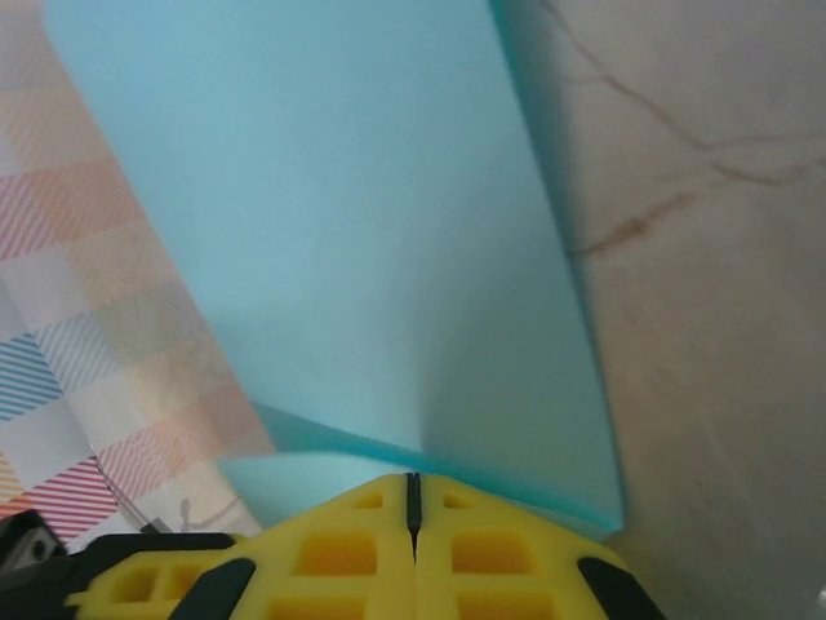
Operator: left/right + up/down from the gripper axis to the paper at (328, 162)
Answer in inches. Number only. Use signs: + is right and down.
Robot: [-0.5, -2.3]
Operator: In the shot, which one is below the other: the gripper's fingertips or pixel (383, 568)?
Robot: pixel (383, 568)
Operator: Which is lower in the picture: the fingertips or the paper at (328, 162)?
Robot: the fingertips
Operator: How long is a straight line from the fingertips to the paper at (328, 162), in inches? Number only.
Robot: 2.4
